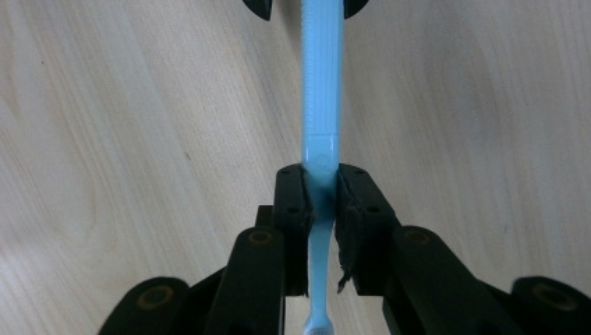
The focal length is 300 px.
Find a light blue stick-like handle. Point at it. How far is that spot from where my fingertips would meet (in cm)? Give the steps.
Where the fingertips would meet: pixel (321, 187), depth ≈ 11.4 cm
Light blue stick-like handle: pixel (322, 18), depth ≈ 8.6 cm
Forward = object depth − fingertip depth = 8.6 − 11.4 = -2.8 cm
Right of the fingertips ≈ -0.2 cm
Down from the fingertips ≈ -5.0 cm
Distance = √(forward² + right² + down²) = √((-2.8)² + (-0.2)² + (-5.0)²) = 5.7 cm
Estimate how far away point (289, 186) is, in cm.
8.6
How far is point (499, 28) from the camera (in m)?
0.132
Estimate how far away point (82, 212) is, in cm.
15.8
